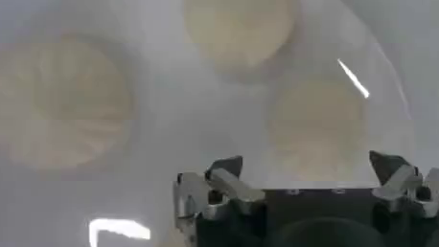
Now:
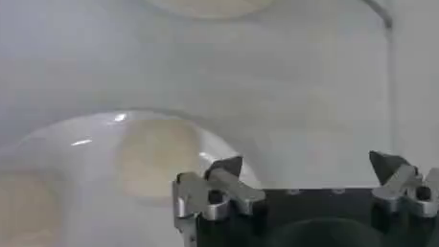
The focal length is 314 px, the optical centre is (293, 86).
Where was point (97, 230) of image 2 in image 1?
[179, 112]
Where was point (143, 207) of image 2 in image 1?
[230, 83]
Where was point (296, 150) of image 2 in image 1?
[411, 7]
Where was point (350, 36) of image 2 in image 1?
out of view
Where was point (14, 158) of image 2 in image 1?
[57, 19]
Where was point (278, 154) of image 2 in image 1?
[388, 12]
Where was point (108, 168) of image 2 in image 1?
[178, 35]
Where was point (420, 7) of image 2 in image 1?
out of view
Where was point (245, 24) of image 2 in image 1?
out of view
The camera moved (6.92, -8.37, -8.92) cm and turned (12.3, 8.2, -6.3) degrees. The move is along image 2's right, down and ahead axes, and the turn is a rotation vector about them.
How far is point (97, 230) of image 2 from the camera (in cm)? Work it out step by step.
In image 1: (179, 112)
Lens distortion: small
With the camera's turn undone = (179, 112) rotated by (-12.3, -8.2, 6.3) degrees = (113, 169)
Shift in y = 169 - 230 = -61 px
Pixels from centre = 169 - 86 = 83 px
Depth = (focal length × move down - pixels from centre × move ahead) / shift = (314 × (-8.37) - 83 × (-8.92)) / (-61) = (-2628.18 - (-740.36)) / (-61) = -1887.82 / (-61) = 30.9 cm
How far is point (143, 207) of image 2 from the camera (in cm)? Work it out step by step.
In image 1: (230, 83)
Lens distortion: small
With the camera's turn undone = (230, 83) rotated by (-12.3, -8.2, 6.3) degrees = (177, 143)
Shift in y = 143 - 207 = -64 px
Pixels from centre = 143 - 86 = 57 px
Depth = (focal length × move down - pixels from centre × move ahead) / shift = (314 × (-8.37) - 57 × (-8.92)) / (-64) = (-2628.18 - (-508.44)) / (-64) = -2119.74 / (-64) = 33.1 cm
